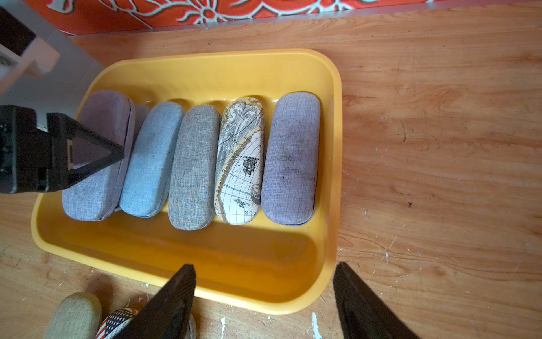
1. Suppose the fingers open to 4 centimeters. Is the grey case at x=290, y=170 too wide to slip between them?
Yes.
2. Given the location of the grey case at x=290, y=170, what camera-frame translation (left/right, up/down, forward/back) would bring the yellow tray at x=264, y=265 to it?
Right 3.0 centimeters; up 10.4 centimeters; back 0.9 centimeters.
